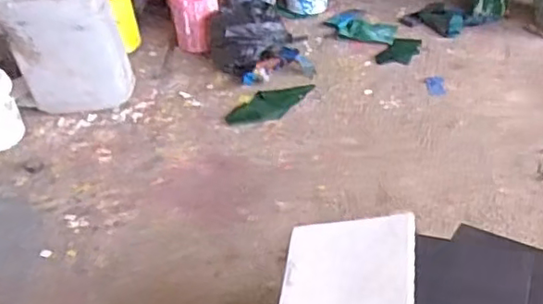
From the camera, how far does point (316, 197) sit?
3.337 ft

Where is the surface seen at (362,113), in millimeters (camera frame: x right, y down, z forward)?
(177, -76, 1175)

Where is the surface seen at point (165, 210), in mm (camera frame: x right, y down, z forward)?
(-174, 95, 1043)

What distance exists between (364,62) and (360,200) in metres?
0.413

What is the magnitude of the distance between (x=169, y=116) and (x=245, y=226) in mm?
337

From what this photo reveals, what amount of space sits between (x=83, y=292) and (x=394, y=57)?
0.772 m

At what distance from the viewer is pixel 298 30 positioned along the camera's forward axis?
144.0 cm

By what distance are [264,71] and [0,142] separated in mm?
507

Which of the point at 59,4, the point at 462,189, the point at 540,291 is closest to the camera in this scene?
the point at 540,291

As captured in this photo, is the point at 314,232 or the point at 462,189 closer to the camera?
the point at 314,232

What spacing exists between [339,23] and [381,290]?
93.6 cm

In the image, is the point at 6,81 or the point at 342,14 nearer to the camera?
the point at 6,81

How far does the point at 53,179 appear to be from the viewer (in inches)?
44.03

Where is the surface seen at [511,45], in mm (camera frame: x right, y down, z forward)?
(529, -234, 1285)

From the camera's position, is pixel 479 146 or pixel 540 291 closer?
pixel 540 291

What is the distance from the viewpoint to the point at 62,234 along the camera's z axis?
102.0cm

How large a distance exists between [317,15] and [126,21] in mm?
439

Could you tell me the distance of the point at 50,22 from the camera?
1.116 m

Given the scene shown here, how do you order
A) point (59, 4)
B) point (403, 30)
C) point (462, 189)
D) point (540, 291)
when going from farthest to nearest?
point (403, 30), point (59, 4), point (462, 189), point (540, 291)

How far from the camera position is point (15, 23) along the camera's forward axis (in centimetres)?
111.1

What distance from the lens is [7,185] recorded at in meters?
1.121

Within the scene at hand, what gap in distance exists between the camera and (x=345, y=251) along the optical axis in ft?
2.095

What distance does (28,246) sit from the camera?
100.5 centimetres
